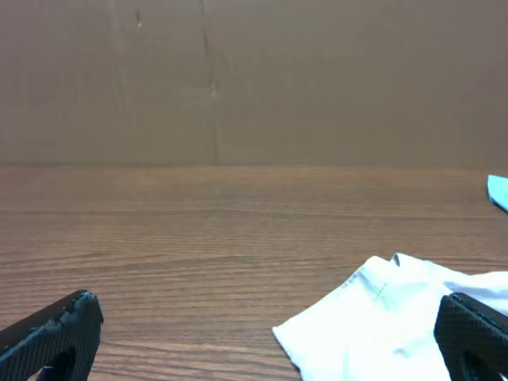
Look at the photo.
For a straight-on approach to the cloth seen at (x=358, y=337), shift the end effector 3.0 inches to the right and 6.9 inches down.
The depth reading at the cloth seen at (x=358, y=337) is 11.9 inches.
